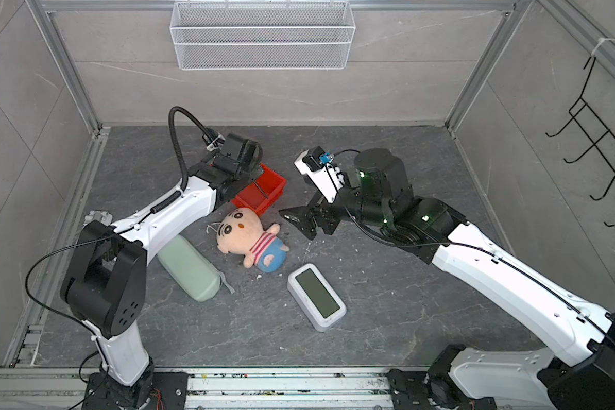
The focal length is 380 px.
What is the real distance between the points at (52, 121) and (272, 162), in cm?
62.6
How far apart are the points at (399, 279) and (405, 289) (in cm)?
2.6
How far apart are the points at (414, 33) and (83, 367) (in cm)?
112.6
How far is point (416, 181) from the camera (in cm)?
109.9
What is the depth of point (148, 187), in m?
1.08
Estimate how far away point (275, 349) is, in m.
0.81
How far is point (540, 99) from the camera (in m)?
0.92
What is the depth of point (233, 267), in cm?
92.0
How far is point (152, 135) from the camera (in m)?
1.22
